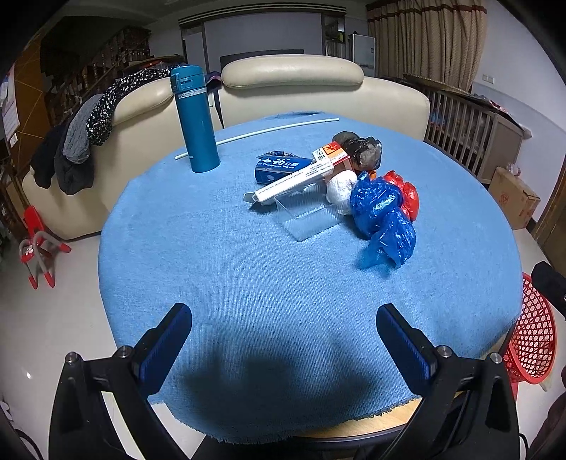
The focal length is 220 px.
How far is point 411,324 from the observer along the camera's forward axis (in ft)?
0.56

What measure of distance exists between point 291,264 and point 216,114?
718 millimetres

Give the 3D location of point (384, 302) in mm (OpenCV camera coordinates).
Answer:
(100, 58, 192)

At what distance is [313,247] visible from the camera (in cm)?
24.9

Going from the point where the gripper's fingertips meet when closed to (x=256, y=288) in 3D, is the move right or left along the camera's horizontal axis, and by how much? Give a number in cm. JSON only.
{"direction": "left", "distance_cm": 2.6}

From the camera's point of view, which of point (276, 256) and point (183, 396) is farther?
point (276, 256)

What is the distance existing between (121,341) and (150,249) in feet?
0.43

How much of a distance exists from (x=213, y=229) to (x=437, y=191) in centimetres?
40.1

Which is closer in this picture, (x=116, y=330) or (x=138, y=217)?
(x=116, y=330)

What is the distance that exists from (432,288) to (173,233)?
13.16 inches

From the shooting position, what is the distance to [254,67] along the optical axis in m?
0.56

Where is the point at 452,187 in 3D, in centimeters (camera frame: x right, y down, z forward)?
(36.3, -11.9, 34.7)

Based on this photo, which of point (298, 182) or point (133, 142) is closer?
point (298, 182)

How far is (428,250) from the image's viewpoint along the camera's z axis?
0.767 ft

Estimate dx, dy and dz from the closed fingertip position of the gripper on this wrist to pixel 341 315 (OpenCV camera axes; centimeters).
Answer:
(5.4, 3.2, 5.6)

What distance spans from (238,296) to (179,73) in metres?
0.37

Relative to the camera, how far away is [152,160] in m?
0.76

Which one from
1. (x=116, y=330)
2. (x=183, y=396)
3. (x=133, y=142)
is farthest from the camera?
(x=133, y=142)

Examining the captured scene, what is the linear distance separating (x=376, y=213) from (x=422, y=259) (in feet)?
0.29

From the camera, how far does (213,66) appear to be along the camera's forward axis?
309.3cm

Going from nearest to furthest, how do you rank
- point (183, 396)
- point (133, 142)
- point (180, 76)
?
point (183, 396)
point (180, 76)
point (133, 142)

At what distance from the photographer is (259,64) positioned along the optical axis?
0.56 meters

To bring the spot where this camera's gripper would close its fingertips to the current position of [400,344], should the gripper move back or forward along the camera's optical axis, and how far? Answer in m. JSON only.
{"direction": "back", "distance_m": 0.054}

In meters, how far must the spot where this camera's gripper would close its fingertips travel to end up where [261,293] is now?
0.08

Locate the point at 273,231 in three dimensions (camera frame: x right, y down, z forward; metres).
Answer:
(-0.011, -0.014, 0.270)

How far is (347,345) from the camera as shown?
166mm

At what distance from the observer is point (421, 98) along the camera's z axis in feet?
2.07
